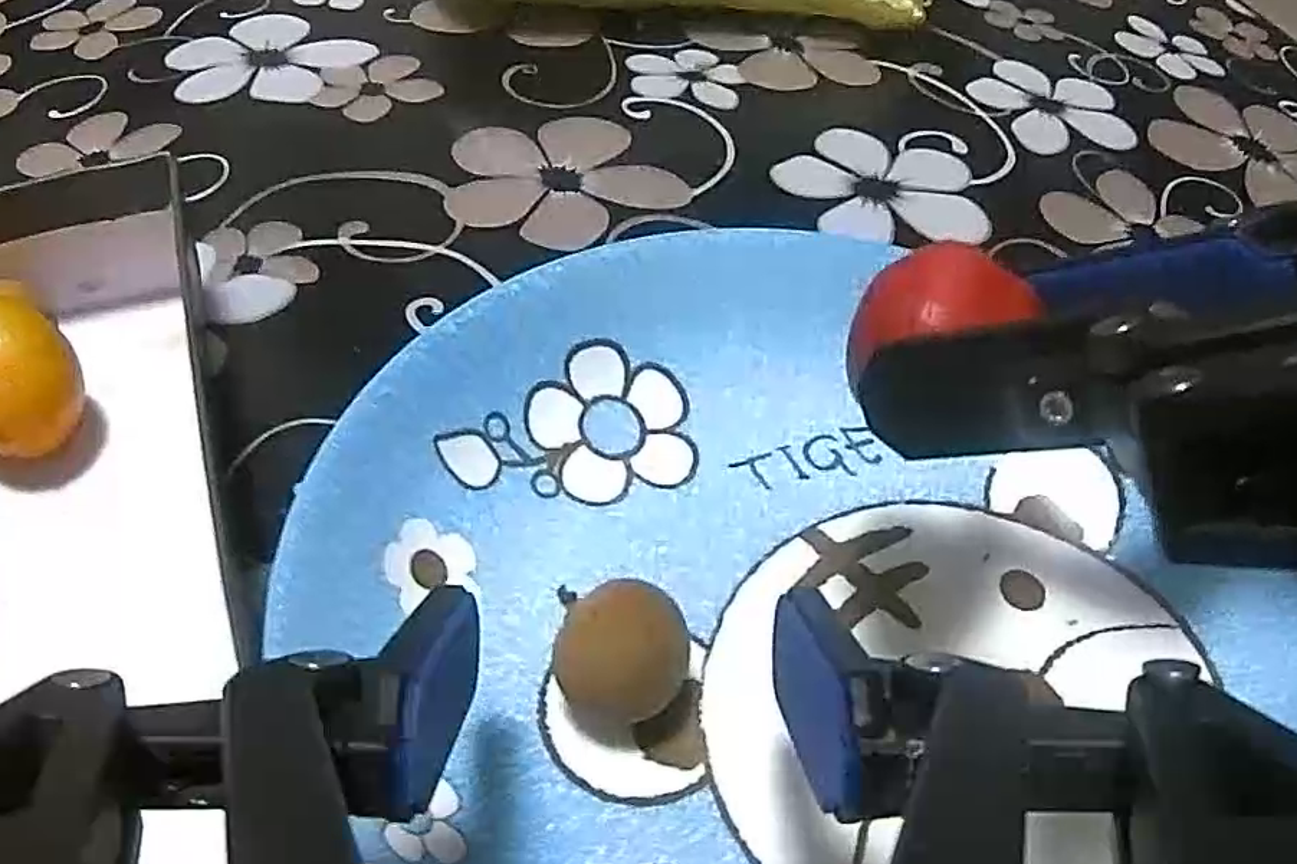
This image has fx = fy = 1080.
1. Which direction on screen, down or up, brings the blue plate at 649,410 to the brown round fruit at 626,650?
down
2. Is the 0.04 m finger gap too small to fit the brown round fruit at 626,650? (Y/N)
N
